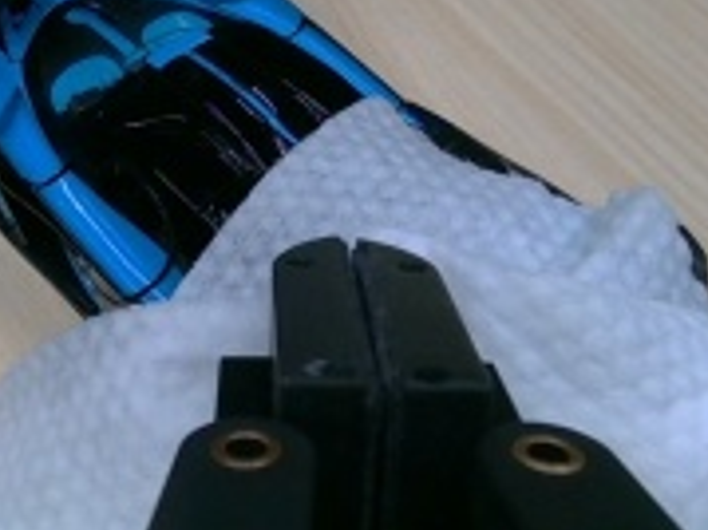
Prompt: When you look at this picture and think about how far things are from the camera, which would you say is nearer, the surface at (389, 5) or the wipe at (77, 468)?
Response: wipe at (77, 468)

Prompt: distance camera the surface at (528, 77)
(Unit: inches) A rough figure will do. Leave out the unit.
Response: 8

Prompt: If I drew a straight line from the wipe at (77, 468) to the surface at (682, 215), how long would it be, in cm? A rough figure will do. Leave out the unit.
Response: 14

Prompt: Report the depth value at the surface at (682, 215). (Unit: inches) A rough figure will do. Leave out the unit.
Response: 7

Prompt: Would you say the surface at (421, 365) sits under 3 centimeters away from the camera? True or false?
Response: false

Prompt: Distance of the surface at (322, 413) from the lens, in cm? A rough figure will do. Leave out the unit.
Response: 7

